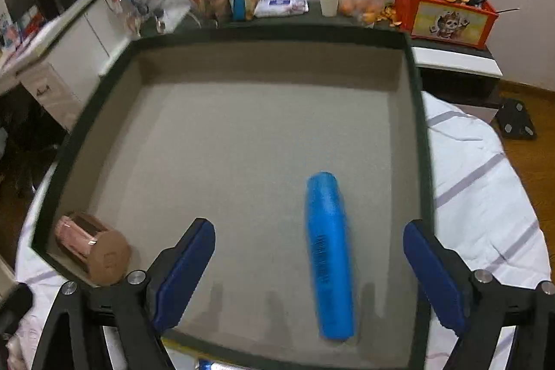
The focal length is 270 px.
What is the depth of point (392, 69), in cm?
21.8
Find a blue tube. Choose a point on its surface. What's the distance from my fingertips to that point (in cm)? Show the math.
Where the fingertips would meet: pixel (310, 225), depth ~ 12.9 cm
Blue tube: pixel (330, 253), depth ~ 14.5 cm
Ahead = object depth - fingertip depth = 14.5 - 12.9 = 1.6 cm
Right of the fingertips ~ 1.2 cm
Down from the fingertips ~ 2.2 cm
Distance = sqrt(ahead**2 + right**2 + down**2) = sqrt(1.6**2 + 1.2**2 + 2.2**2) = 3.0 cm
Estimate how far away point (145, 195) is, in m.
0.191
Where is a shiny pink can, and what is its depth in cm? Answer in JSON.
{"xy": [93, 251], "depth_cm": 12.6}
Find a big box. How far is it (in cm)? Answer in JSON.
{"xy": [416, 133], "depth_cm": 15.7}
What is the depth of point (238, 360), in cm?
9.1
